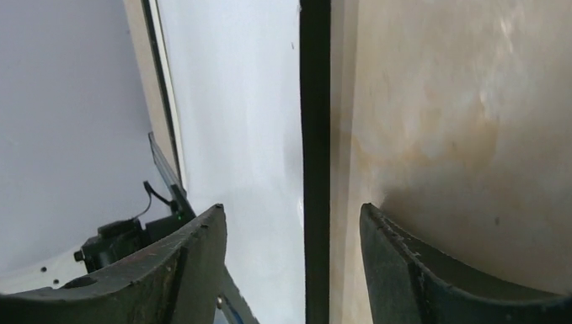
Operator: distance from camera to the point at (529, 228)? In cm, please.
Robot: Around 9.0 centimetres.
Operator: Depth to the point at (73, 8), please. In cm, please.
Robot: Around 63.6 centimetres.
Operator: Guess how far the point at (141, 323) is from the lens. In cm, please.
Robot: Around 6.8 centimetres.
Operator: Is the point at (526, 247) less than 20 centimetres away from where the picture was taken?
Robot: Yep.
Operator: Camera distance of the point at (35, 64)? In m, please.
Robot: Around 0.645 metres.
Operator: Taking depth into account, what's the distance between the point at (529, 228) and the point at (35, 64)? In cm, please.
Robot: Around 76.7 centimetres.
